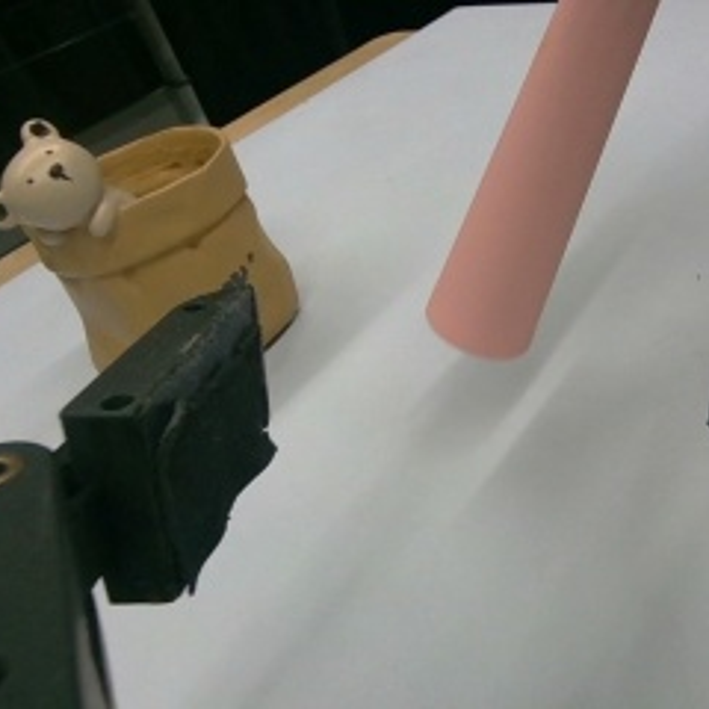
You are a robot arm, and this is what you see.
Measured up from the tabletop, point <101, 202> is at 83 millimeters.
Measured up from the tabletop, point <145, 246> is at 65 millimeters.
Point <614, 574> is 0 millimeters above the tabletop.
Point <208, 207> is 66 millimeters above the tabletop.
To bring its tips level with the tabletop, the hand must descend 79 millimeters.
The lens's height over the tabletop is 155 millimeters.
